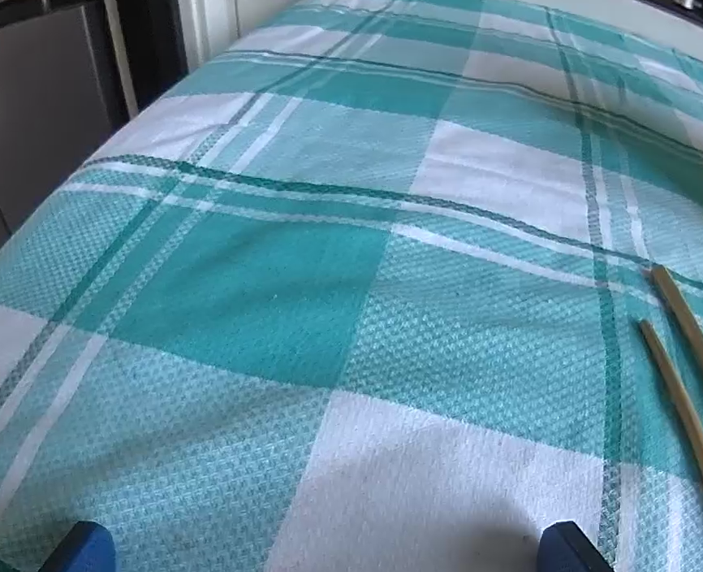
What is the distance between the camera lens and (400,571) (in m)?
0.097

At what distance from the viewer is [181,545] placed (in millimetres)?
99

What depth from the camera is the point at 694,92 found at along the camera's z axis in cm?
40.2

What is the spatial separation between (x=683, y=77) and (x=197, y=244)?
1.791 ft

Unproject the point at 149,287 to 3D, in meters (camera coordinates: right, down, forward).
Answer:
(-0.067, -0.001, 0.159)

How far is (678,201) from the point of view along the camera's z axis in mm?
224

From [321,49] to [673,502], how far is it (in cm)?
35.0

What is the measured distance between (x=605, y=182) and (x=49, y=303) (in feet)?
0.814

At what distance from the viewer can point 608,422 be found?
12.7 centimetres

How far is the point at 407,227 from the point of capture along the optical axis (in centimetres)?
18.4

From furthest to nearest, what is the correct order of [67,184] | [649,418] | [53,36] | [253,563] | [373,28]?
[53,36] → [373,28] → [67,184] → [649,418] → [253,563]

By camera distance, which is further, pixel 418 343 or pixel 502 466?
pixel 418 343

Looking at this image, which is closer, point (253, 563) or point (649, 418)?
point (253, 563)

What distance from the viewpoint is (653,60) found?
45.5 cm

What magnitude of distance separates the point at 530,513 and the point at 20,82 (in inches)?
37.25

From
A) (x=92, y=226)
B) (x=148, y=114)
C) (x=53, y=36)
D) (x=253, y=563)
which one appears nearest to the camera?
(x=253, y=563)

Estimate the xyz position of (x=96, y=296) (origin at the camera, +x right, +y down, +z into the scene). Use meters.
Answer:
(-0.086, 0.000, 0.156)

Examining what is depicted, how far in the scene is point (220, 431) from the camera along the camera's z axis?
121mm

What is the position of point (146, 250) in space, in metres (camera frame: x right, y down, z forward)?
(-0.074, -0.015, 0.173)

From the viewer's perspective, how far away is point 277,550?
0.099 m

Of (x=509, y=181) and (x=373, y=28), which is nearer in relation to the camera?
(x=509, y=181)

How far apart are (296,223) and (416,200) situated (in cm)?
4.8

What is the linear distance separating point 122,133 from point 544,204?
215 millimetres
